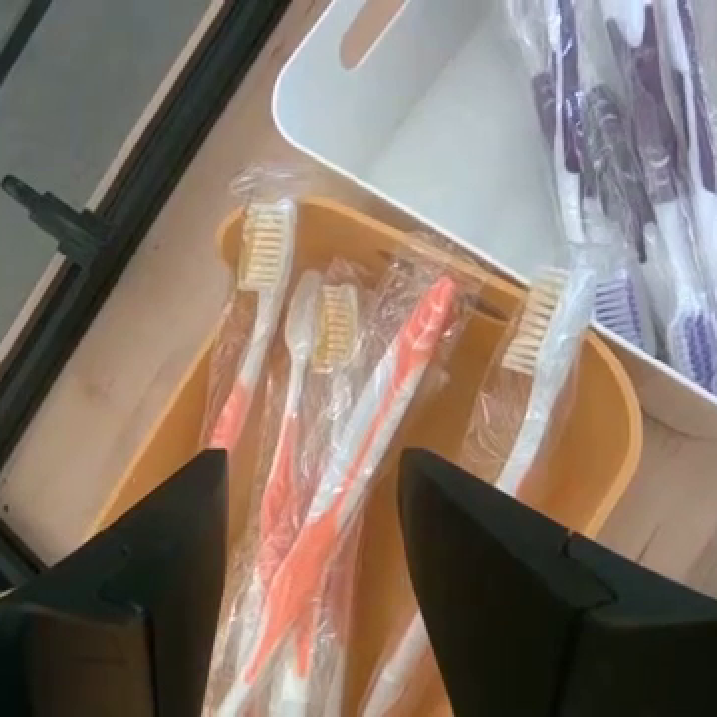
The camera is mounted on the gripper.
### For the fingers to point straight at the white rectangular bin @ [480, 162], how much horizontal and vertical travel is needed?
The move is 8cm to the right and 4cm up.

### Would you say the flat orange bin @ [576, 449] is left or right of the gripper?
Right!

